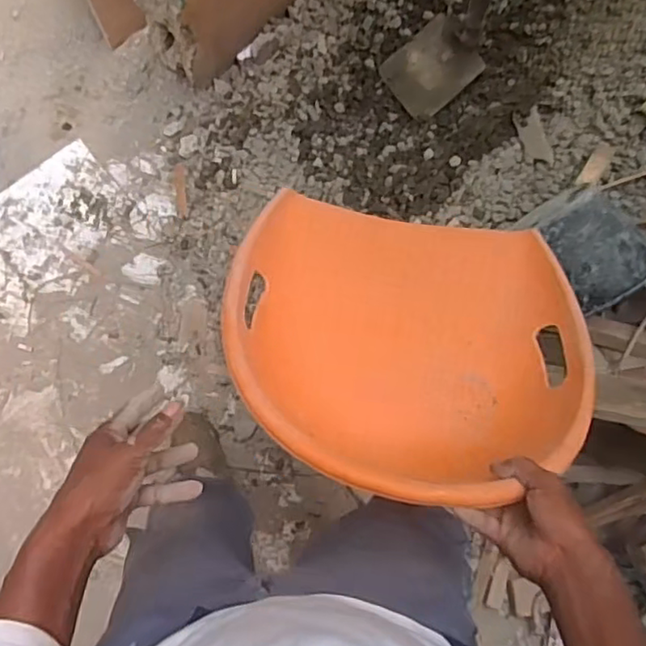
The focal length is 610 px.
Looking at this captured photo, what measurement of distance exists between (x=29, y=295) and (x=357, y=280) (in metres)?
0.89

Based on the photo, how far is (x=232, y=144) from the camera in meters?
1.36

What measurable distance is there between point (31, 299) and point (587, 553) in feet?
4.01

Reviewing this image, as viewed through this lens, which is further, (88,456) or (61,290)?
(61,290)

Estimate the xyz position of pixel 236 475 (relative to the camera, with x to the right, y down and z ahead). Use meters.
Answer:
(-0.190, 0.332, 1.365)

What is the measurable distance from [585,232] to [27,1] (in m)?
1.38

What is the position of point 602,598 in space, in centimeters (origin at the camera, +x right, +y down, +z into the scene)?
(22.2, 21.8, 49.6)

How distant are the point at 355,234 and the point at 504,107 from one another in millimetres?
790

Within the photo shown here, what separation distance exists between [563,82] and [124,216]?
1025 millimetres

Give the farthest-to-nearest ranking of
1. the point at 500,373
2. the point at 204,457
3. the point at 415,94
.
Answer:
the point at 415,94 → the point at 204,457 → the point at 500,373

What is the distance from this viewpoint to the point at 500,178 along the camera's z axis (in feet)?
4.42

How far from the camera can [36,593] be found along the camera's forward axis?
441 millimetres

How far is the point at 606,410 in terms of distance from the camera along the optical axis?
39.93 inches

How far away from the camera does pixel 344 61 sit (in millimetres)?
1372

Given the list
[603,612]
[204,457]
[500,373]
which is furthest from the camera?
[204,457]

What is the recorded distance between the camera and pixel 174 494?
574mm

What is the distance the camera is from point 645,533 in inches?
51.84

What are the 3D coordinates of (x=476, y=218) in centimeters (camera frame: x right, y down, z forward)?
(33.5, -22.9, 133.0)

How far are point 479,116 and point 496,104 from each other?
4.9cm

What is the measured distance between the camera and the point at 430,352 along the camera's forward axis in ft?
2.51

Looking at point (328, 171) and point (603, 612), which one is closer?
point (603, 612)

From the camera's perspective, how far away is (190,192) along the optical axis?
1.39 metres

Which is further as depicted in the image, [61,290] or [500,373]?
[61,290]
